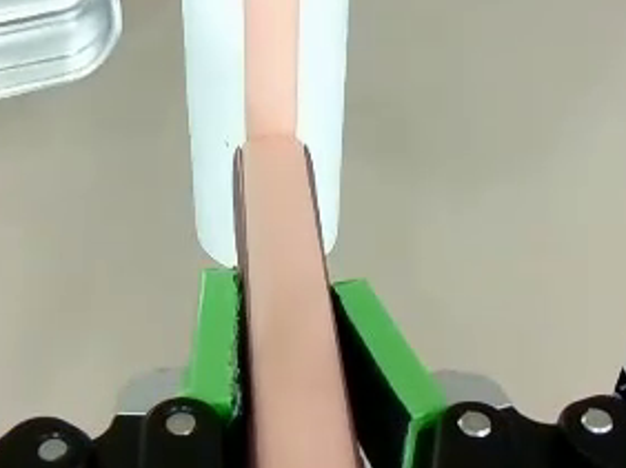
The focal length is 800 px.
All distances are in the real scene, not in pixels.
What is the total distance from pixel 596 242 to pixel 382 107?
219 millimetres

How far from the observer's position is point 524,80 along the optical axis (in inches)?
17.56

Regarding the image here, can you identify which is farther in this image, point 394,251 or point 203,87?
point 394,251

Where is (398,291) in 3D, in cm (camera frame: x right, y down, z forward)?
(5.7, 3.9, 53.3)

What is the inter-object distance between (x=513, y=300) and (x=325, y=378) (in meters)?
0.467

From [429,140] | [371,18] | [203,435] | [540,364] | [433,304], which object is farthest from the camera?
[540,364]

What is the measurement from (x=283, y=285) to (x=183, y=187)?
0.979 ft

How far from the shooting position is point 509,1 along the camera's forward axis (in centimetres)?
40.9

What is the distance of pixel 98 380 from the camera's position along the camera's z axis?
1.701 feet

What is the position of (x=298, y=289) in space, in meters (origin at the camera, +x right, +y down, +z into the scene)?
(-0.003, 0.010, 0.142)

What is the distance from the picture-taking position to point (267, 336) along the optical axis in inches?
5.26

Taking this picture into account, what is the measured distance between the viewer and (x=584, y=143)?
0.490m

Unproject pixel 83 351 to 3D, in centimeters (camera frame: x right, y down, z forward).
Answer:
(-14.5, 7.7, 49.7)

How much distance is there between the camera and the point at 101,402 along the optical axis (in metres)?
0.533

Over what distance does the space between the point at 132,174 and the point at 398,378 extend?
1.049 feet

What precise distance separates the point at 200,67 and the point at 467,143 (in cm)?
29.5

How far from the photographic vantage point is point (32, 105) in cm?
37.9

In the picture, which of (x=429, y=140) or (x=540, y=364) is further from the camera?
(x=540, y=364)

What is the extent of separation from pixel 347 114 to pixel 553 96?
0.422 ft

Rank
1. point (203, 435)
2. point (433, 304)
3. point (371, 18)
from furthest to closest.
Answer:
point (433, 304), point (371, 18), point (203, 435)

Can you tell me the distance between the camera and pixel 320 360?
0.130 metres

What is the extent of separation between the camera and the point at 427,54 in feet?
1.369

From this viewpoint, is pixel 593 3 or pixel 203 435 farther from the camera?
pixel 593 3
